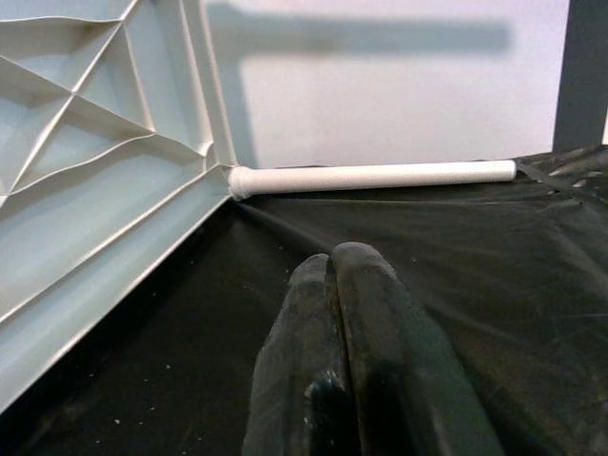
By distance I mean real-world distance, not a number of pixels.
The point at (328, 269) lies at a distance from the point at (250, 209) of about 17 inches.
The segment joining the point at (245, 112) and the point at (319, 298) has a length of 23 inches.
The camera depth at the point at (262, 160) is 25 inches.
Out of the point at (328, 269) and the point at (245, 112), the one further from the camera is the point at (245, 112).
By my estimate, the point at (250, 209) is 20 inches from the camera.
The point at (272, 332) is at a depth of 3 inches.
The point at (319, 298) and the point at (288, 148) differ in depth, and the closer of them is the point at (319, 298).
